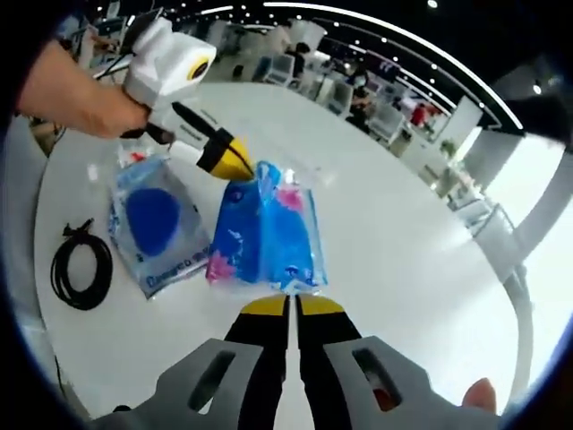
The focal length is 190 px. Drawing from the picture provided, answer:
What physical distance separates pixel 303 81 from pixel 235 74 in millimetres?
2116

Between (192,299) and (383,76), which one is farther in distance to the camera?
(383,76)

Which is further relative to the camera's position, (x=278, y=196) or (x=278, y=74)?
(x=278, y=74)

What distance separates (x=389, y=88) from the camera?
308.5 centimetres

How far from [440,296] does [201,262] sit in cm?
45.0

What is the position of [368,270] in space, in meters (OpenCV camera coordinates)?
(0.125, 0.094, 0.277)

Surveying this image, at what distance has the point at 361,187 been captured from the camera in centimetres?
44.1

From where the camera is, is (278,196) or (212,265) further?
(278,196)

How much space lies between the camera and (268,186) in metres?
0.18

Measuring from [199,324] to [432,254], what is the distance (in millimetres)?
500

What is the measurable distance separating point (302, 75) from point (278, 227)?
3008 mm

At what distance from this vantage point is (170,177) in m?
0.25

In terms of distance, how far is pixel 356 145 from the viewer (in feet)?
2.14

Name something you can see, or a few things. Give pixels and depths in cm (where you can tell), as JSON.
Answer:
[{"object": "coiled black cable", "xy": [79, 269]}, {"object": "white table", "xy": [393, 224], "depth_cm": 38.7}]

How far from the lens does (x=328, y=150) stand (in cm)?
52.3

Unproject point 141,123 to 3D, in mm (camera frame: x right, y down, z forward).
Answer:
(-140, -83, 124)

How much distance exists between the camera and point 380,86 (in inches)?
88.41

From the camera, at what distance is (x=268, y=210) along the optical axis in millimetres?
170
